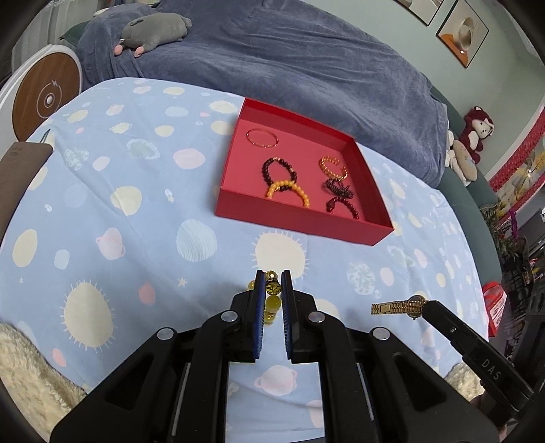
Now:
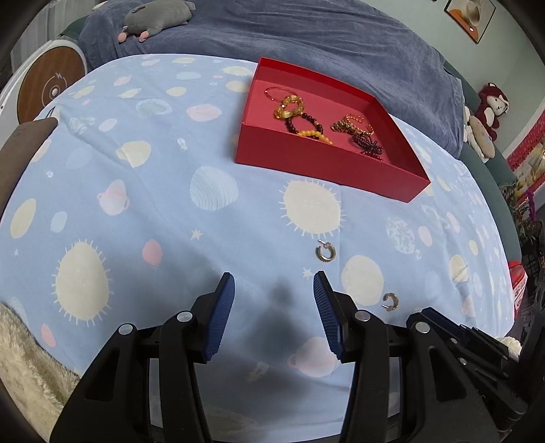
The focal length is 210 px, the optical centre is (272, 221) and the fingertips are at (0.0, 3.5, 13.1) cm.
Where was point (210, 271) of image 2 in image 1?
[194, 313]
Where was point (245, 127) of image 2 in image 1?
[224, 191]
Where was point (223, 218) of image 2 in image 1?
[204, 269]
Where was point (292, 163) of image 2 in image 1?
[265, 218]
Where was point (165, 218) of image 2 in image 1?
[156, 267]
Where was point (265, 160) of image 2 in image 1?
[241, 214]
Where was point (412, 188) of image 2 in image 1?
[377, 234]
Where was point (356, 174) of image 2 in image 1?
[322, 226]
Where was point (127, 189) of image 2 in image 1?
[122, 237]
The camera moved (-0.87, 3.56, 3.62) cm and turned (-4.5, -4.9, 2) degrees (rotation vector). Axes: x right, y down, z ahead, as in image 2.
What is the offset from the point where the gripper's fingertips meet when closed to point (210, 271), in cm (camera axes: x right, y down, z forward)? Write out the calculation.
In image 1: (194, 313)
Lens distortion: too large to triangulate
Depth by eye ~ 14.5 cm
Right of the camera ~ -4.5 cm
Down from the camera ~ 3.6 cm
Offset = (right, down, depth) - fingertips = (-4.5, 3.6, 14.5) - (0.0, 3.5, 13.1) = (-4.5, 0.1, 1.4) cm
If I closed now, would that point be between the fingertips? maybe
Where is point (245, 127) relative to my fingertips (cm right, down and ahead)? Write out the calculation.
In image 1: (224, 191)
Lens distortion: too large to triangulate
Depth by eye ~ 16.6 cm
Right of the camera ~ -2.3 cm
Down from the camera ~ -8.0 cm
Offset = (right, down, depth) - fingertips = (-2.3, -8.0, 16.6) - (0.0, 3.5, 13.1) = (-2.3, -11.5, 3.5) cm
If I closed now, would that point be between the fingertips? no
